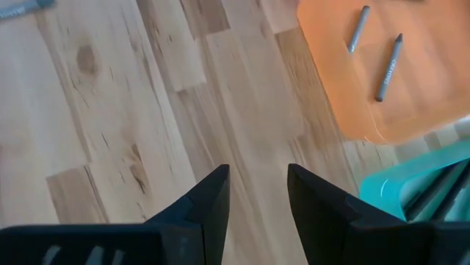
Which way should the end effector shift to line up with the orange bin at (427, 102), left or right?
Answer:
Right
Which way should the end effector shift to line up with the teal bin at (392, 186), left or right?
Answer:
Right
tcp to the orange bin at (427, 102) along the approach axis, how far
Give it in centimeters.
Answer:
18.5 centimeters
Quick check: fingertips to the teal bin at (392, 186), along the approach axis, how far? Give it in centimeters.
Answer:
8.3 centimeters
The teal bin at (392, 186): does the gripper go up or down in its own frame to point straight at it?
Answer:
Down
